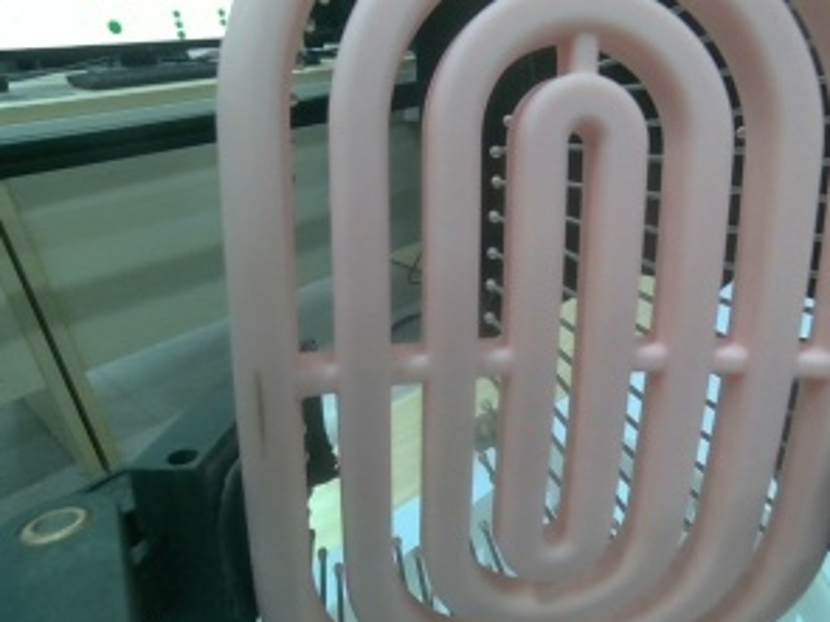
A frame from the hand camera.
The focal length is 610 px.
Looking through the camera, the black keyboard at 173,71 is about 48 in away.
